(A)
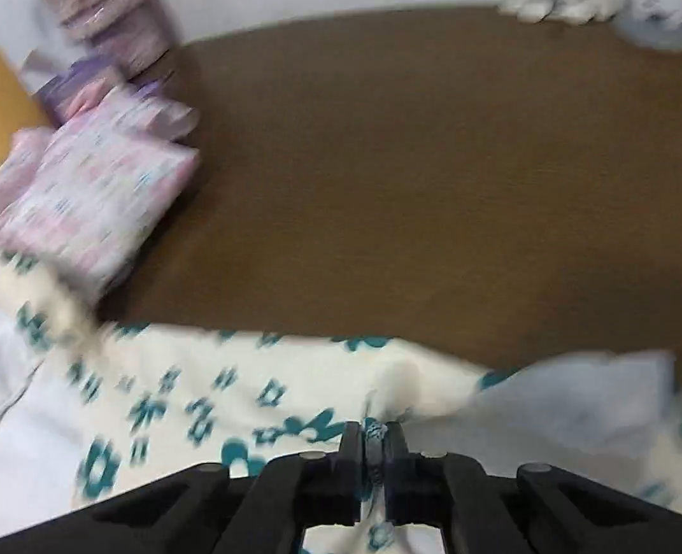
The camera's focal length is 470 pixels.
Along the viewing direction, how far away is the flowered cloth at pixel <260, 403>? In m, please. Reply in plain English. In this image, the depth of the flowered cloth at pixel <260, 403> is roughly 0.197 meters.
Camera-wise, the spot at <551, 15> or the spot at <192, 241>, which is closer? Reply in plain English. For the spot at <551, 15> versus the spot at <192, 241>, closer to the camera is the spot at <192, 241>.
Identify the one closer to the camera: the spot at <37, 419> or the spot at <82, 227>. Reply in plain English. Of the spot at <37, 419> and the spot at <82, 227>, the one in front from the camera's view is the spot at <37, 419>.
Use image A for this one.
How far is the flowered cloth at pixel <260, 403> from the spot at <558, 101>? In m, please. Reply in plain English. Measured point to point, the flowered cloth at pixel <260, 403> and the spot at <558, 101> are 0.256 meters apart.
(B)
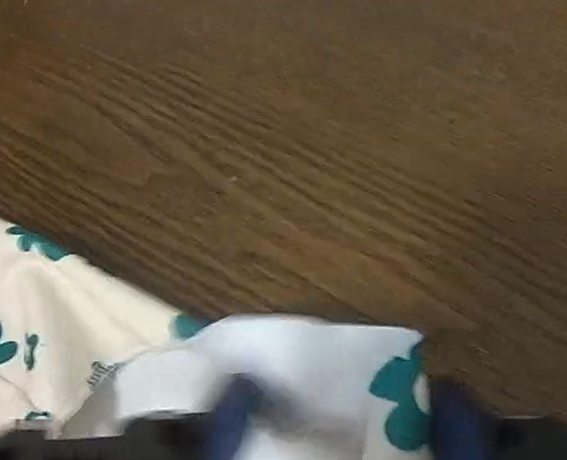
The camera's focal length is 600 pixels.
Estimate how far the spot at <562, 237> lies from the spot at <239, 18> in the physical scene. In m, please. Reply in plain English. The vector from the spot at <239, 18> to the spot at <562, 237> has a length of 0.160 meters.
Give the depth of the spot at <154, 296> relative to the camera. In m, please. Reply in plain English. Relative to the camera, the spot at <154, 296> sits at a depth of 0.192 meters.
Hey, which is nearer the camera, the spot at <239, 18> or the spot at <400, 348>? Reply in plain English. Between the spot at <239, 18> and the spot at <400, 348>, the one that comes first in depth is the spot at <400, 348>.
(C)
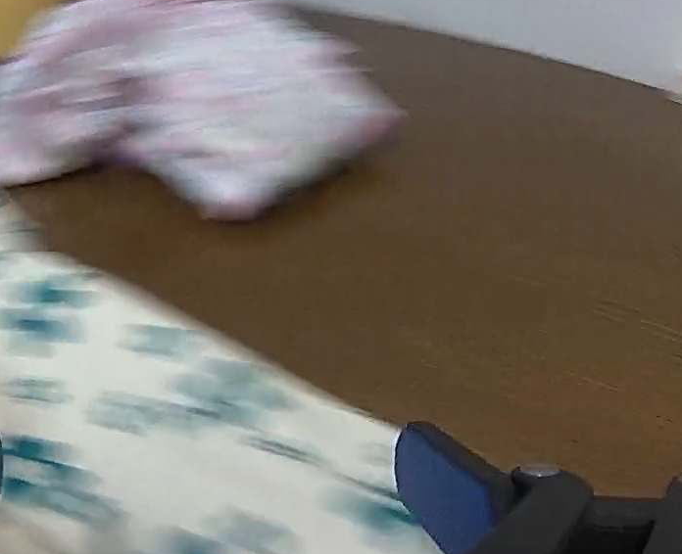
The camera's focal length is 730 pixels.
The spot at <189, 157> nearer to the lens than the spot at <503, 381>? No
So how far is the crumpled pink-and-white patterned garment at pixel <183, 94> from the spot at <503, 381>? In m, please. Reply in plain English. Taking depth into account, the crumpled pink-and-white patterned garment at pixel <183, 94> and the spot at <503, 381> are 0.221 meters apart.
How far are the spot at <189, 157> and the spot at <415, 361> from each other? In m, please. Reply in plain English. The distance of the spot at <189, 157> from the spot at <415, 361> is about 0.166 meters.
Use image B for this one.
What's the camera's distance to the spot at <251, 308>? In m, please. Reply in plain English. The spot at <251, 308> sits 0.186 meters from the camera.
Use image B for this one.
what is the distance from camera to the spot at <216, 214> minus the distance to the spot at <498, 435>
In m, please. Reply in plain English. The depth of the spot at <216, 214> exceeds that of the spot at <498, 435> by 0.113 meters.
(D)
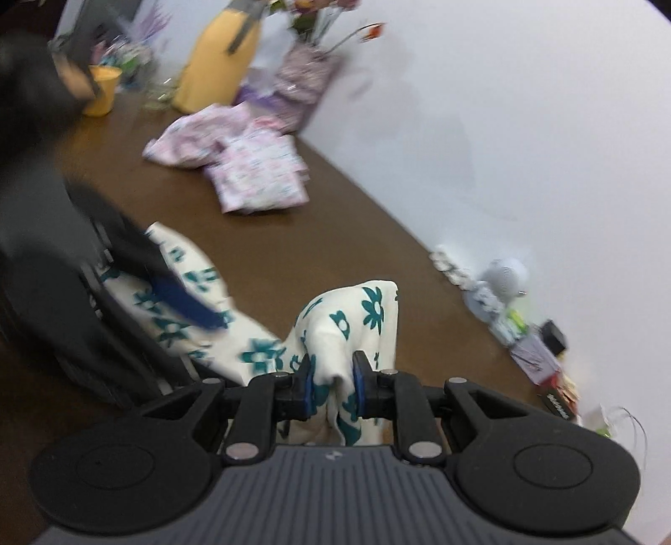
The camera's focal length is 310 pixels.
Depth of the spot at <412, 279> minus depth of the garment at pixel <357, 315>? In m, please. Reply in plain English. From the viewpoint, the spot at <412, 279> is farther than the garment at pixel <357, 315> by approximately 0.379 meters.
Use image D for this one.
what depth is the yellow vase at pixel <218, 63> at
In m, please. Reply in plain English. Relative to the camera, the yellow vase at pixel <218, 63> sits at a depth of 0.480 meters.
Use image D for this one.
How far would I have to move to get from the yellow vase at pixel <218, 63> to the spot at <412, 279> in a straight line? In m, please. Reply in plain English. The vector from the yellow vase at pixel <218, 63> to the spot at <412, 279> has a length of 0.568 meters.
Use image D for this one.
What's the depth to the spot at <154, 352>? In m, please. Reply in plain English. The z-distance from the camera to the spot at <154, 352> is 0.118 meters.
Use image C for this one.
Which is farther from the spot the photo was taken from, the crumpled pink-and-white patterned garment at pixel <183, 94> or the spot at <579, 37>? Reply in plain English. Between the spot at <579, 37> and the crumpled pink-and-white patterned garment at pixel <183, 94>, the one that lies farther from the camera is the spot at <579, 37>.
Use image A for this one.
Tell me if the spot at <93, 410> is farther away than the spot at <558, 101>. No
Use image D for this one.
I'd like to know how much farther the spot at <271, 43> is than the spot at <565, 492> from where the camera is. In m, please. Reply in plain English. The front-to-back separation from the spot at <565, 492> back to the spot at <271, 43> is 0.721 meters.
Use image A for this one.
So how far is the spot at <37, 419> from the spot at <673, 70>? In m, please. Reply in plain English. The Euclidean distance from the spot at <37, 419> to the spot at <673, 70> measures 0.491 meters.
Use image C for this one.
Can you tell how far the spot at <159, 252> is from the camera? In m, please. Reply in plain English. The camera is separated from the spot at <159, 252> by 0.351 meters.
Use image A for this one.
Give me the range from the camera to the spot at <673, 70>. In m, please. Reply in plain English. From the lens, the spot at <673, 70> is about 0.264 meters away.
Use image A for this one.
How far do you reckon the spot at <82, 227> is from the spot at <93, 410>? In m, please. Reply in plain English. The distance from the spot at <82, 227> to the spot at <93, 410> is 0.126 meters.
